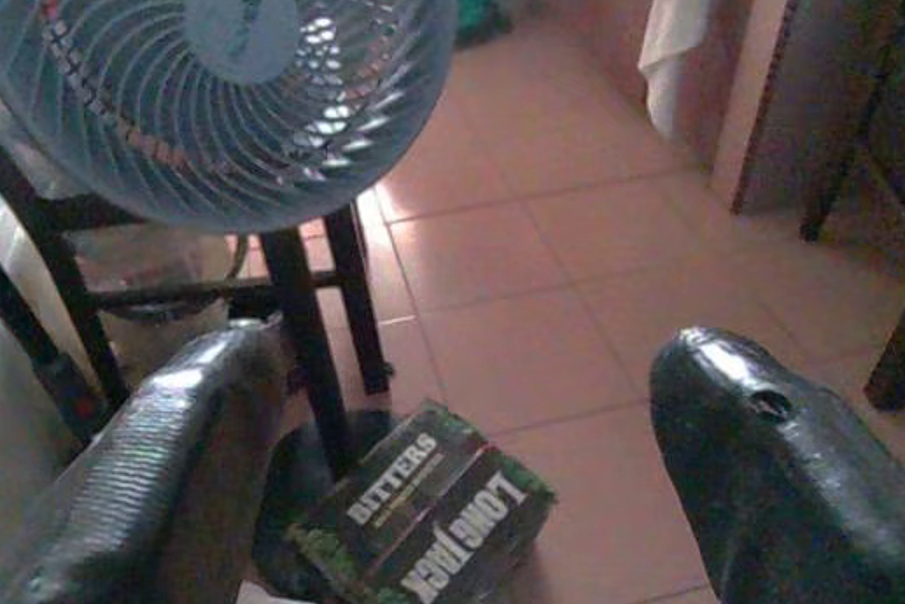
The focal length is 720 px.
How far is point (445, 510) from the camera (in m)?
0.721
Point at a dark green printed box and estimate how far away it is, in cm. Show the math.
Pixel: (420, 540)
Edges: (356, 480), (489, 594)
Size in the image = √((489 − 356)² + (594 − 480)²) = 175 px
Real size ≈ 17.4 cm
Distance from the camera = focal length × real size ÷ size in the image = 720 × 17.4 ÷ 175 = 71.6 cm
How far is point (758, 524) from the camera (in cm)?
7.2
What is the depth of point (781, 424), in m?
0.070
